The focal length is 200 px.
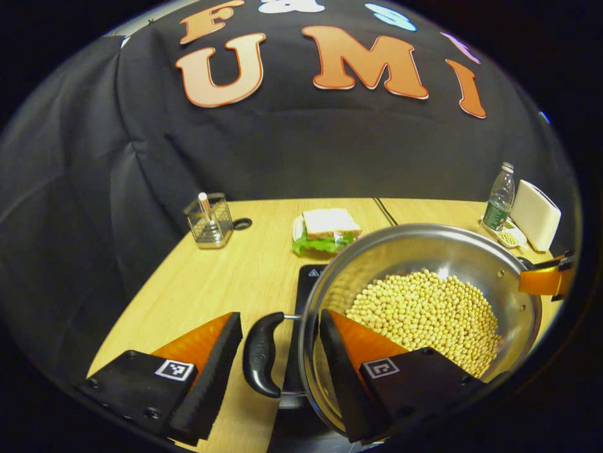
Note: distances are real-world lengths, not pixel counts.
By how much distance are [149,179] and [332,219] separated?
2.014ft

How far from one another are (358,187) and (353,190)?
1.9 cm

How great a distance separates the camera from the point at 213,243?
14.18 inches

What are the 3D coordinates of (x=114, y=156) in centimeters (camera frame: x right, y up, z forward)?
(-58.7, 26.6, 38.4)

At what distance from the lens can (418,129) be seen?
0.438m

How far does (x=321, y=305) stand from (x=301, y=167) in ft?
1.603

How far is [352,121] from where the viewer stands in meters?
0.457

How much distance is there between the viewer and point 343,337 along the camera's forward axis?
0.102 metres

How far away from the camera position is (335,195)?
1.955 ft

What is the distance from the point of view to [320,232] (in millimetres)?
347

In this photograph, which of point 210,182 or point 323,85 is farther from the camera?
point 210,182

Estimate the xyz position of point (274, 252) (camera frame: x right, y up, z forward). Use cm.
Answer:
(-5.0, -5.5, 36.1)

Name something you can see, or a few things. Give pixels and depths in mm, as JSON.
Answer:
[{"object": "pot", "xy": [424, 302], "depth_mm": 178}]

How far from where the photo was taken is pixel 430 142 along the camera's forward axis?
0.454 m

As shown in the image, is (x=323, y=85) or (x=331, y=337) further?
(x=323, y=85)

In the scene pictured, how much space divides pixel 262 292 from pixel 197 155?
54.5 centimetres

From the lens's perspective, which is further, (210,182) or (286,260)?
(210,182)

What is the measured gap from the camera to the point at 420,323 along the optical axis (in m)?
0.156
